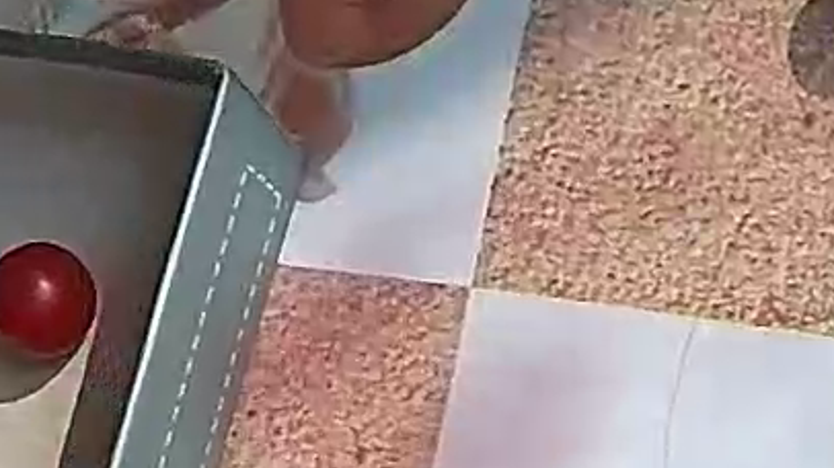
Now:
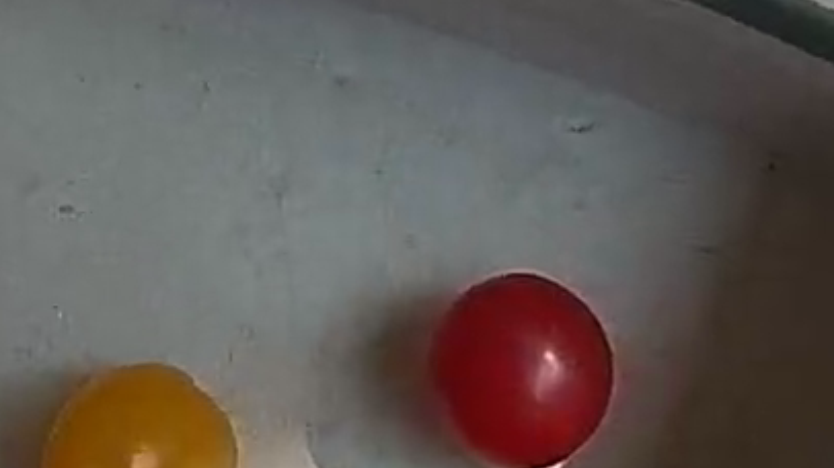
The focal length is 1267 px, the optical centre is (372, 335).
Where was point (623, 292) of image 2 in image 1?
[113, 247]
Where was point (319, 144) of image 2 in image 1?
out of view
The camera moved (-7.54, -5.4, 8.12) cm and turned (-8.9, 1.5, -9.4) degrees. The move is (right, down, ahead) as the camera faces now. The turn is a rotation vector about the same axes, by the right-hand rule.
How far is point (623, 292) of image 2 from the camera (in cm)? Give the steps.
In image 1: (113, 247)
Lens distortion: small
Without the rotation = (113, 247) rotated by (8.9, -1.5, 9.4) degrees = (106, -1)
Disparity in x = 106 − 623 = -517 px
Pixels from centre = 106 − 372 = -266 px
Depth = (focal length × move right − pixels from centre × move ahead) / disparity = (1267 × (-7.54) − (-266) × 8.12) / (-517) = (-9553.18 − (-2159.92)) / (-517) = -7393.26 / (-517) = 14.3 cm
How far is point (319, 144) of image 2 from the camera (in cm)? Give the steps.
In image 1: out of view, so can't triangulate
Depth by eye ≈ 15.2 cm
